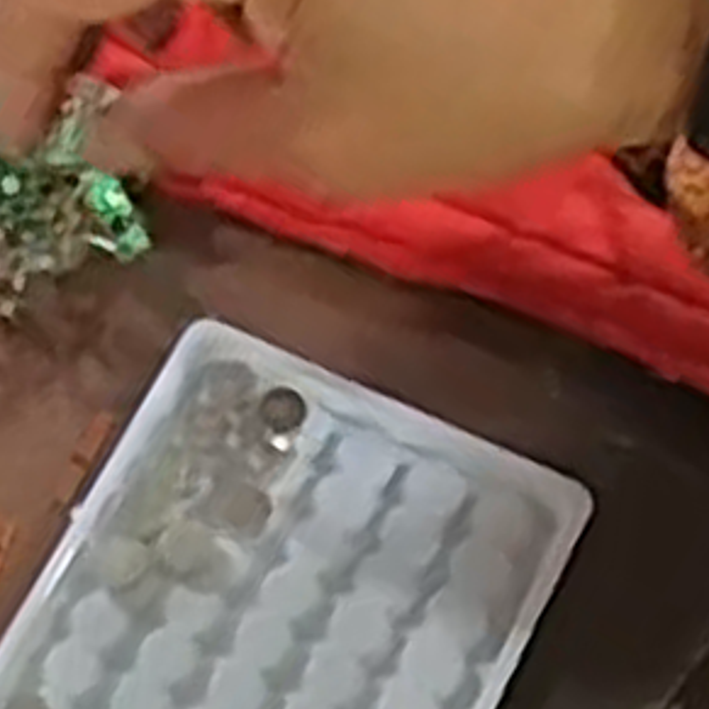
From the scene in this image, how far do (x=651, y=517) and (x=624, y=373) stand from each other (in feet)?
0.105

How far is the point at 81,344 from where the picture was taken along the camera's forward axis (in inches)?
15.48

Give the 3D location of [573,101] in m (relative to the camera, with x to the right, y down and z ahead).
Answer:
(0.035, -0.041, 0.292)

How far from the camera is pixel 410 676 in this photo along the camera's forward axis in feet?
1.177

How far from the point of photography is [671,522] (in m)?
0.380

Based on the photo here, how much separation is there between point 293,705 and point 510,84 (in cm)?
13.6

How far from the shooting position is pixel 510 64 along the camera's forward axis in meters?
0.289

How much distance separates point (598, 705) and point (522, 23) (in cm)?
14.5

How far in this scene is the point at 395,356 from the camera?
1.299ft

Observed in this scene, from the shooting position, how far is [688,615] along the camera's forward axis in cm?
37.3

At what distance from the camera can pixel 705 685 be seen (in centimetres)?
36.8

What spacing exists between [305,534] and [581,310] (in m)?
0.080

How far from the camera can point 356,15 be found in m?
0.286

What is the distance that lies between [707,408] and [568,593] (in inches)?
1.99

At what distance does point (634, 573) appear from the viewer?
37.6 cm

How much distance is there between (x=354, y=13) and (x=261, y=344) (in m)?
0.114

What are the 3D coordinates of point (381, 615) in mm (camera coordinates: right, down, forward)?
(5, 53, 366)

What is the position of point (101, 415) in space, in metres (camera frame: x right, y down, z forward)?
(-0.055, 0.013, 0.385)
